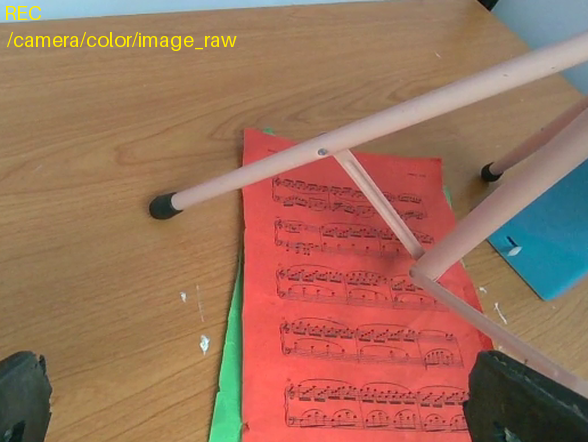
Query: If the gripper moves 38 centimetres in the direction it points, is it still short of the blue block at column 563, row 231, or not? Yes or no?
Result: No.
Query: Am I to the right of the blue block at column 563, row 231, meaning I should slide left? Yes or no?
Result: No.
